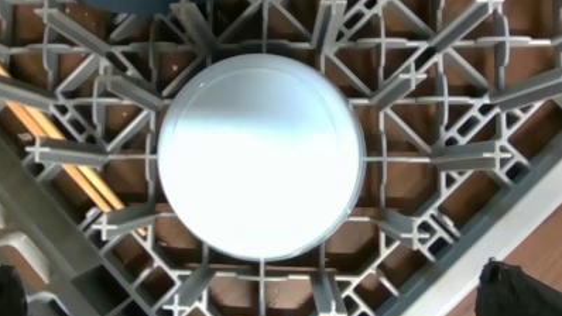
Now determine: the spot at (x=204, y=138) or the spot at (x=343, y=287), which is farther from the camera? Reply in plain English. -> The spot at (x=343, y=287) is further.
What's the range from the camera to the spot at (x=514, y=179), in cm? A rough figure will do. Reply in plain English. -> It's about 30 centimetres away.
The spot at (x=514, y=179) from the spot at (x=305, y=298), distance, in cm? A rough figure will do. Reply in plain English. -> Just about 15 centimetres.
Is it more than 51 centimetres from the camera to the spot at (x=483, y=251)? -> No
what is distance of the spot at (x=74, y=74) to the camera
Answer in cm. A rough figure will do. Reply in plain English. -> Roughly 30 centimetres from the viewpoint.
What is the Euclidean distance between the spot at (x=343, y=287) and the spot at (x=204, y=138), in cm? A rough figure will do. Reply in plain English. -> 15 centimetres
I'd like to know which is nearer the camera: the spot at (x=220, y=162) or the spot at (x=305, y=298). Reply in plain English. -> Pretty sure it's the spot at (x=220, y=162).
